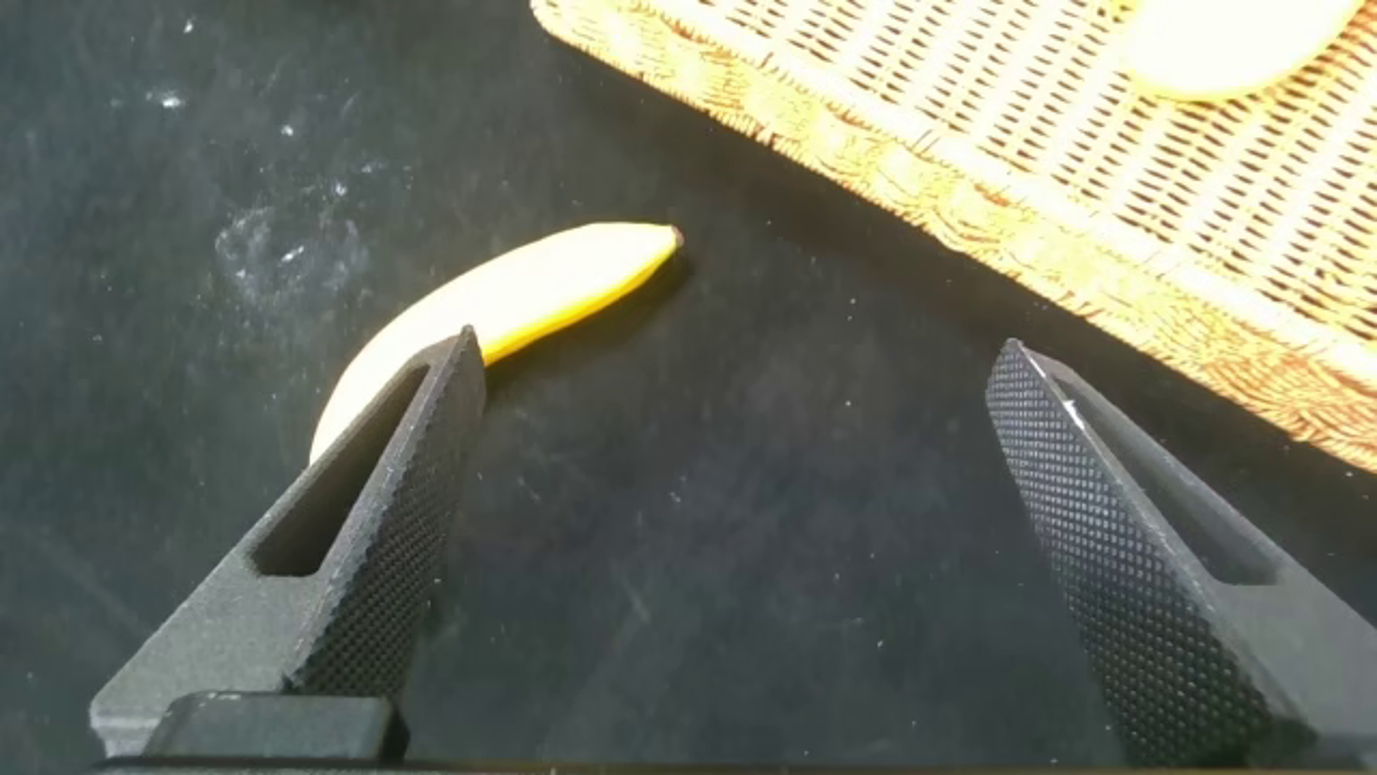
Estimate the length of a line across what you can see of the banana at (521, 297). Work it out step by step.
Real size ≈ 14.6 cm
Edges: (329, 398), (661, 224)
Size in pixels = sqrt((661 - 329)^2 + (398 - 224)^2) = 375 px
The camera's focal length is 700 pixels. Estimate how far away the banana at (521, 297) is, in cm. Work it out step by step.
Depth = focal length * real size / size in pixels = 700 * 14.6 / 375 = 27.3 cm
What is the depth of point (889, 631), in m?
0.262
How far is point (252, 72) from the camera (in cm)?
32.0
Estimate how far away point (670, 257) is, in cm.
28.6
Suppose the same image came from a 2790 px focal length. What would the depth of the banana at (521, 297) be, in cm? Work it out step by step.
Depth = focal length * real size / size in pixels = 2790 * 14.6 / 375 = 108.6 cm
